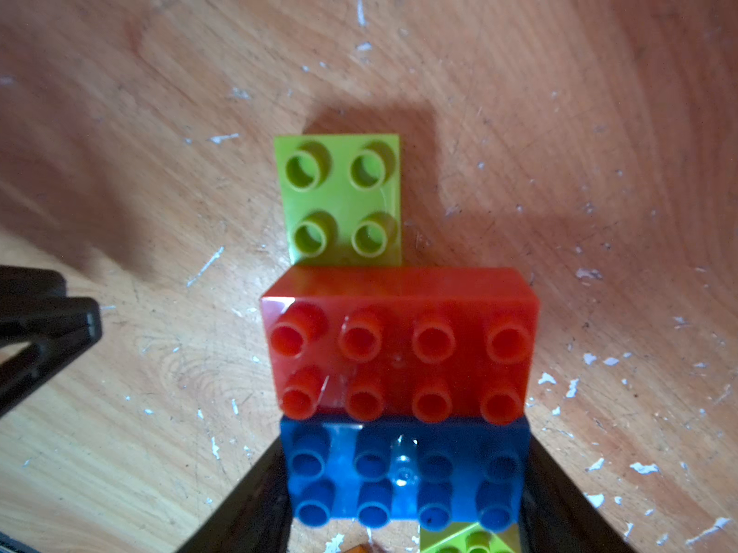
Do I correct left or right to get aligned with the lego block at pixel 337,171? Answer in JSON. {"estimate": "left"}
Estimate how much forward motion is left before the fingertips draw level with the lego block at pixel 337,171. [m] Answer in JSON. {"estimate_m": 0.020}
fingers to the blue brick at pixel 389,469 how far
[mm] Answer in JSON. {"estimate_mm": 14}
